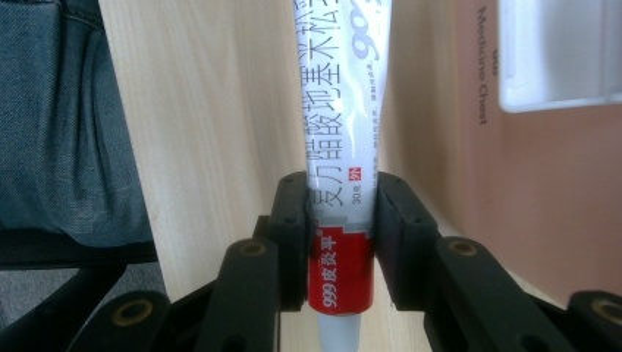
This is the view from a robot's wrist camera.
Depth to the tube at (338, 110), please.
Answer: 7.1 centimetres.
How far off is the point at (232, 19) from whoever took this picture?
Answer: 18.4 centimetres.
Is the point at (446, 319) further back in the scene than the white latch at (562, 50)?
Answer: No.
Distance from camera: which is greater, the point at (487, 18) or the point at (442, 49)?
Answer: The point at (442, 49).
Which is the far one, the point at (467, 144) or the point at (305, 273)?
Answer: The point at (467, 144).
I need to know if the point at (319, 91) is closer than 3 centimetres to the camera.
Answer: No.
